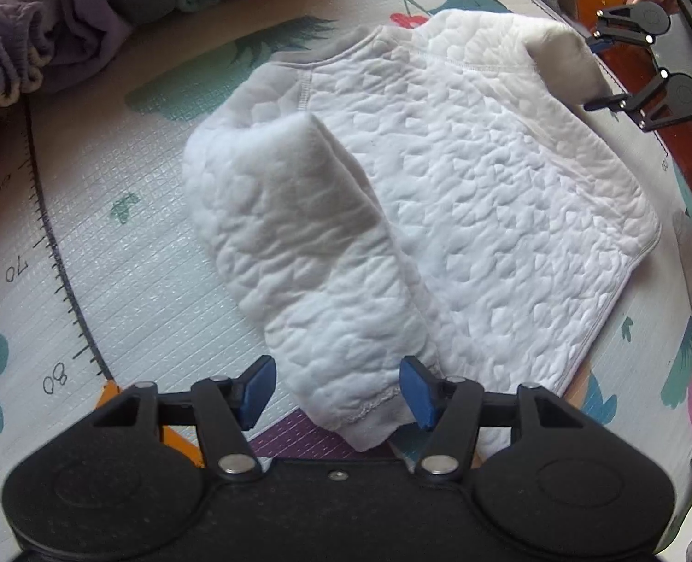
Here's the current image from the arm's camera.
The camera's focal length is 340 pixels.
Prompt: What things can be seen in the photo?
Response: A quilted garment, a printed mat, some bunched-up cloth in the corner and two black grippers are in view.

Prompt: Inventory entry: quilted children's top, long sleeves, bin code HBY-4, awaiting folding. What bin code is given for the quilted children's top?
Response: The bin code for the quilted children's top is HBY-4.

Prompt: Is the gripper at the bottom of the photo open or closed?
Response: The gripper at the bottom is open, with a gap between its two fingers.

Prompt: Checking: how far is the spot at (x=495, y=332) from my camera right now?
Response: Somewhere near 225 mm.

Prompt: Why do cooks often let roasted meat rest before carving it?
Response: Resting lets the juices settle back through the meat, so less runs out when it is cut.

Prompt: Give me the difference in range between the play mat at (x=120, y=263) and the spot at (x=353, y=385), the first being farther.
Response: About 37 mm.

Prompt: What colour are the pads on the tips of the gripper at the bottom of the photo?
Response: The pads on the gripper's tips are blue.

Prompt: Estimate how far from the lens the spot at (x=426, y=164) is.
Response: 240 mm, roughly.

